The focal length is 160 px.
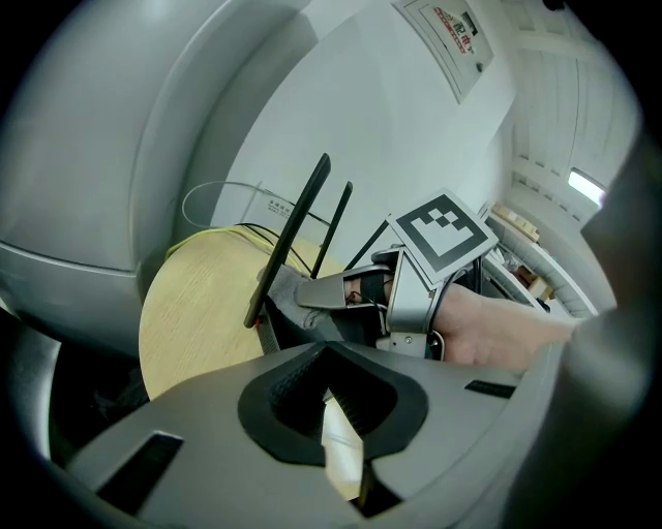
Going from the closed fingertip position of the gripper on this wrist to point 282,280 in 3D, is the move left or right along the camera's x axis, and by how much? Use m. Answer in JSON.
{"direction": "left", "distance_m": 0.066}

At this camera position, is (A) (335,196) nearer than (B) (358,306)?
No

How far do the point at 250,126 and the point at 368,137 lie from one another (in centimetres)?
36.4

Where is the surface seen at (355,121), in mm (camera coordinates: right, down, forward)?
(82, -439, 381)

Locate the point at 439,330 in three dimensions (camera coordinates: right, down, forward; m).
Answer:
(0.083, 0.051, 0.098)

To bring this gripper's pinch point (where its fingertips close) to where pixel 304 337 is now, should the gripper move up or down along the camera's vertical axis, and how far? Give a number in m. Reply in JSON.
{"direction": "down", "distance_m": 0.039}

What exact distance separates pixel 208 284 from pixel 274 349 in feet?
0.456

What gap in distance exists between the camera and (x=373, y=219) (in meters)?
0.658

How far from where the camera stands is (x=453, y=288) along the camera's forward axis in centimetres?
9.5

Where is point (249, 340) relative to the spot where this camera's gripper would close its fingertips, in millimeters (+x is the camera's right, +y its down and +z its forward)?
(-110, 48, 68)

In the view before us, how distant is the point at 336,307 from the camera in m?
0.136

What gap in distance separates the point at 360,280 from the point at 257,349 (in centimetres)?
15.9

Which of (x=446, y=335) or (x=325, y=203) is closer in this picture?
(x=446, y=335)

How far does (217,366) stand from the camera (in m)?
0.130

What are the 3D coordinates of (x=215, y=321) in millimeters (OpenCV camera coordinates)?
(-143, 75, 166)

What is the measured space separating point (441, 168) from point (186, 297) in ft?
3.269

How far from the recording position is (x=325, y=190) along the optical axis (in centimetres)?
50.4

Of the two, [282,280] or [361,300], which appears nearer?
[361,300]

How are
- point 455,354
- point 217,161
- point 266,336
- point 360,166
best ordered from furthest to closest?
point 360,166 → point 217,161 → point 266,336 → point 455,354

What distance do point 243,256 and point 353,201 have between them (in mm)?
444

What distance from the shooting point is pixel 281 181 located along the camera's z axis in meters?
0.434

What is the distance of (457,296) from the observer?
92 mm

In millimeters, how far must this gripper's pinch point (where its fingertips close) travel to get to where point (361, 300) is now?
34

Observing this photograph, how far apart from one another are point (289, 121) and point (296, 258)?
0.384m

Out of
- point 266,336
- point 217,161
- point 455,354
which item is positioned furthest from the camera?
point 217,161

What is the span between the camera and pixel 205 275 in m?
0.202

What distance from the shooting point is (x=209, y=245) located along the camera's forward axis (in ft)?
0.814
